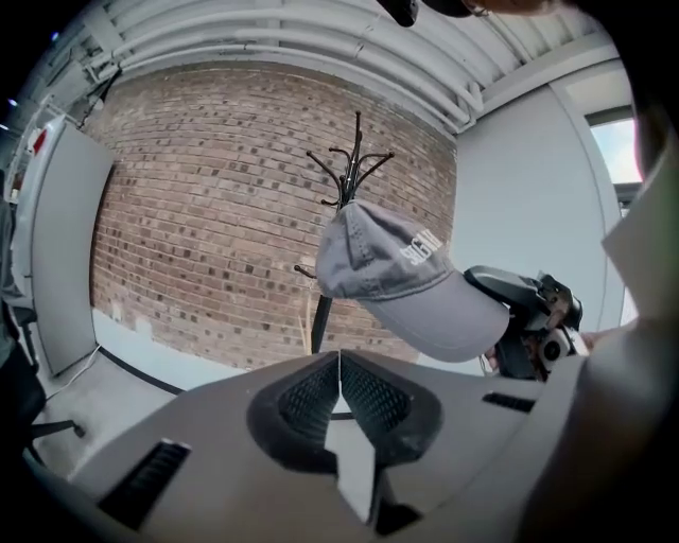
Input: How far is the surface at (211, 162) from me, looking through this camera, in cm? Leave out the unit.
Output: 67.4
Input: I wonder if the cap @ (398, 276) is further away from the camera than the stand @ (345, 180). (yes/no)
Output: no
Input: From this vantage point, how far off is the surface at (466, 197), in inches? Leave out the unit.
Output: 41.8
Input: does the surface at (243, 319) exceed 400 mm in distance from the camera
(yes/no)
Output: yes
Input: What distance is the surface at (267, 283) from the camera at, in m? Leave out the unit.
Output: 0.836
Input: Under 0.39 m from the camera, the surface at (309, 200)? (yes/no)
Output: no
